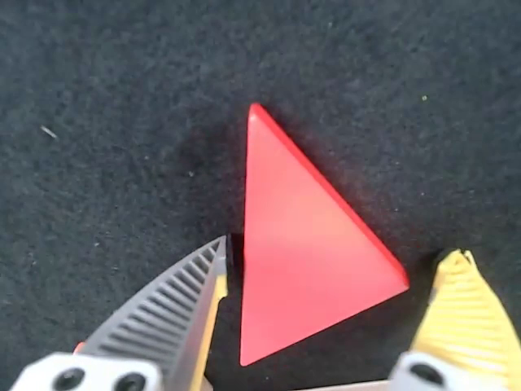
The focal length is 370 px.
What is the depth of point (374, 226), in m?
0.104
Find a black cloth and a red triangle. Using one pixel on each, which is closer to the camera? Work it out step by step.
Black cloth: at (396, 94), depth: about 8.5 cm
Red triangle: at (317, 266), depth: about 11.3 cm
Comparison: 8.5 < 11.3
Closer to the camera: black cloth
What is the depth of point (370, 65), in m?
0.083
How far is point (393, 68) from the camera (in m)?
0.083
